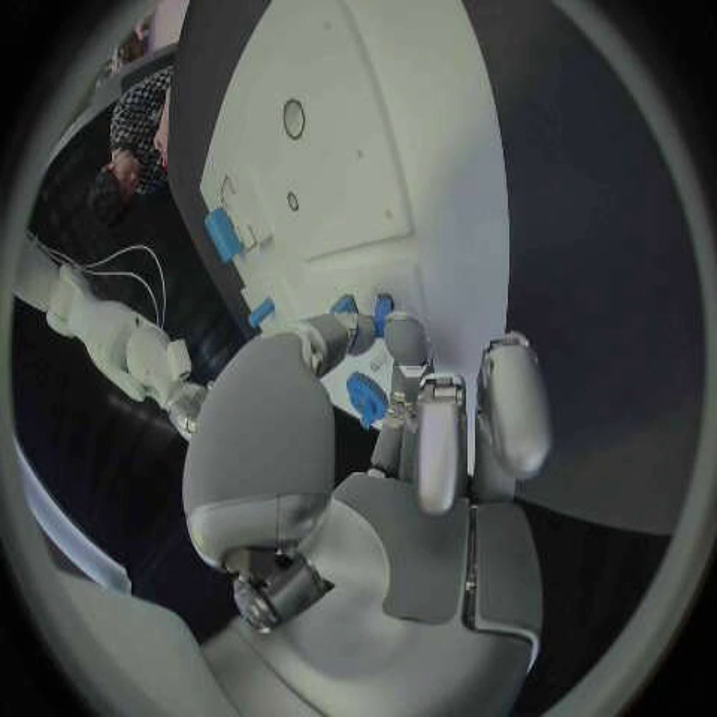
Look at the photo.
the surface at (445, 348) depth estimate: 14 cm.
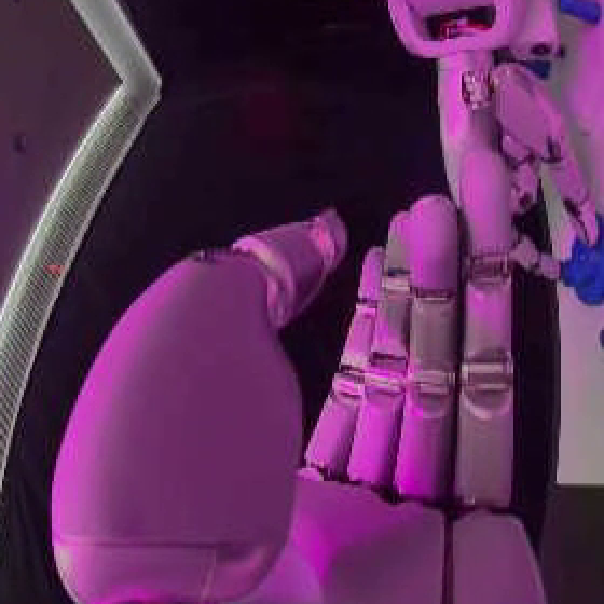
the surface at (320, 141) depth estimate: 94 cm.
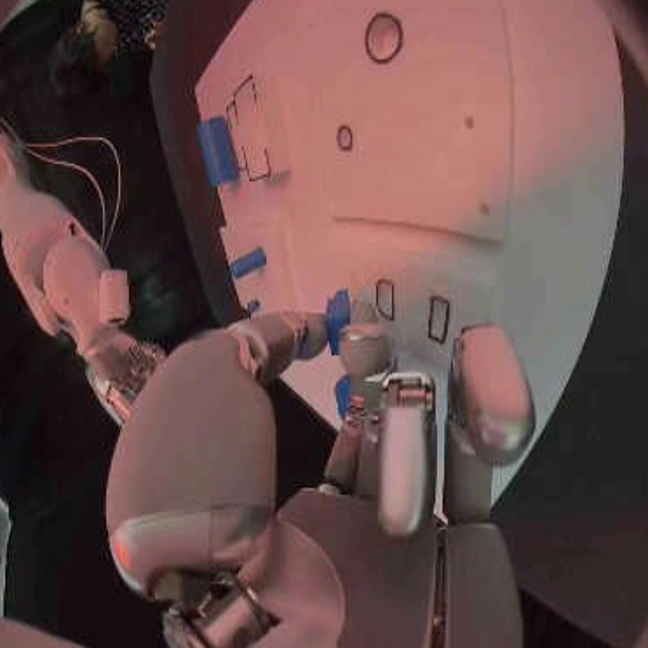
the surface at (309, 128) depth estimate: 15 cm.
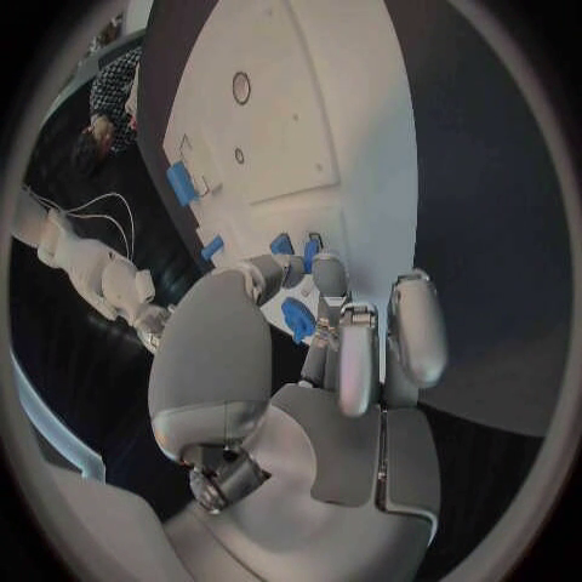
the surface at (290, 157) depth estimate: 10 cm.
